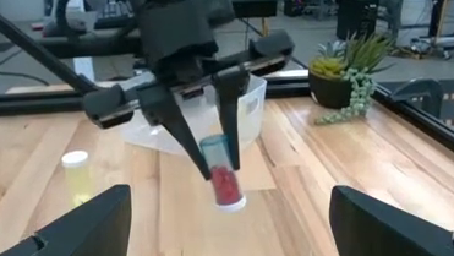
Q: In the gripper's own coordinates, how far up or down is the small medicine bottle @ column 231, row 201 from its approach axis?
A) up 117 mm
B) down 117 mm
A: B) down 117 mm
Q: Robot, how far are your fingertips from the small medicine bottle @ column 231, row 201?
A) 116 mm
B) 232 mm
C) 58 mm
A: B) 232 mm
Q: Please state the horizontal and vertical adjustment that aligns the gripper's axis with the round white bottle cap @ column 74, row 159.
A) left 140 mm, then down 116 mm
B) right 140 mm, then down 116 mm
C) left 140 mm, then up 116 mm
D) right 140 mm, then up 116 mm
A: A) left 140 mm, then down 116 mm
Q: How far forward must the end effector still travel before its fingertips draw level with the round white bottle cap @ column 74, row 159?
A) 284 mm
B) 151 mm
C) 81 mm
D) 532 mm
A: A) 284 mm
